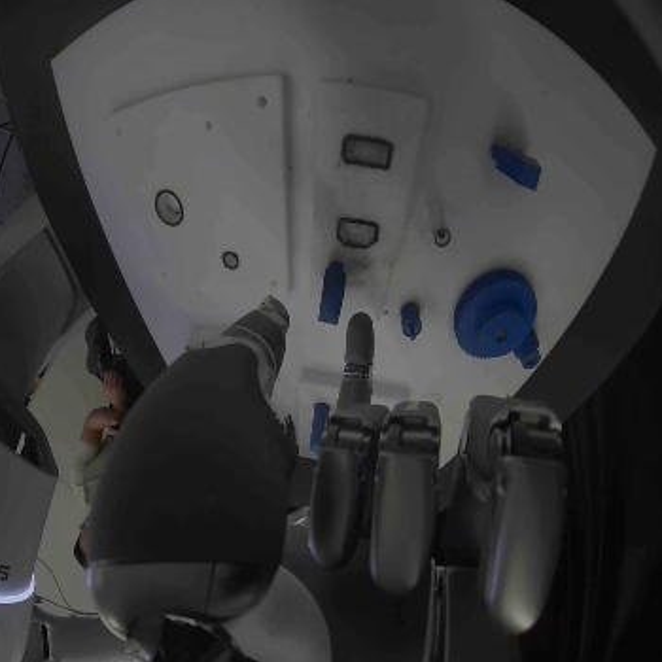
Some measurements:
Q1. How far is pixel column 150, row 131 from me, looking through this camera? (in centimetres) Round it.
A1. ~11 centimetres

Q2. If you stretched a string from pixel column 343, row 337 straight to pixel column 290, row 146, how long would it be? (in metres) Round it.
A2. ~0.12 metres

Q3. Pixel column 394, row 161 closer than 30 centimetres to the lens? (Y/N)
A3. Y

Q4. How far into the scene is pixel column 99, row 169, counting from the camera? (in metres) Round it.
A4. ~0.12 metres

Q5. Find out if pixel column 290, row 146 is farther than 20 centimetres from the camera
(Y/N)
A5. N

